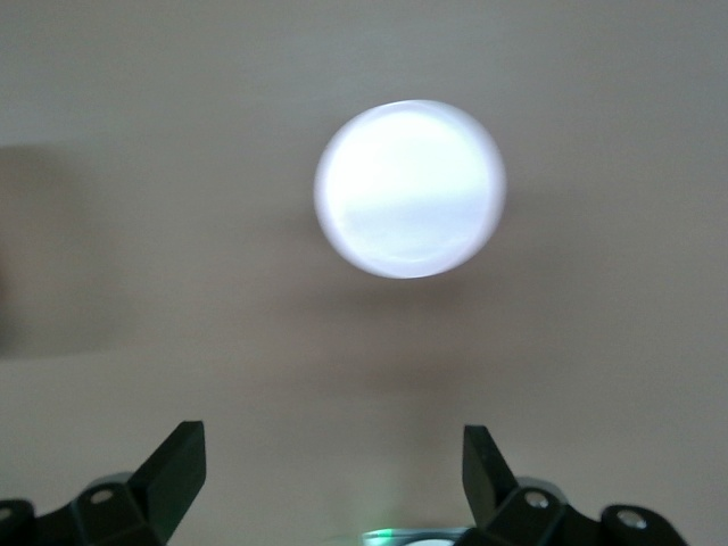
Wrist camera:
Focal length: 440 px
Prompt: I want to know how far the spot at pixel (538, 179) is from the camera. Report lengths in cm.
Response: It's roughly 46.7 centimetres from the lens.

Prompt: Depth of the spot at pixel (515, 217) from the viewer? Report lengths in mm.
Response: Approximately 480 millimetres.

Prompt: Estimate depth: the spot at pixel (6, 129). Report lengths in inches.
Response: Looks like 19.0 inches.

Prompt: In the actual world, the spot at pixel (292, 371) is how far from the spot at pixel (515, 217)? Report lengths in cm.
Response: It's about 32.5 centimetres.

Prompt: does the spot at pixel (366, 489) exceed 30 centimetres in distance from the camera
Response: Yes

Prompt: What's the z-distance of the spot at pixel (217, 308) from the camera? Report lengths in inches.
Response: Somewhere near 21.1 inches.

